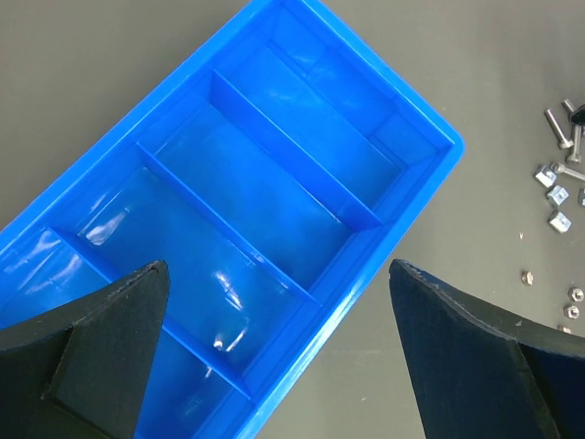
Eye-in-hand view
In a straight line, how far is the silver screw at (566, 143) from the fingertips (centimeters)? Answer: 44.2 cm
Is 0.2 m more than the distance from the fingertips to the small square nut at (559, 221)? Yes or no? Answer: no
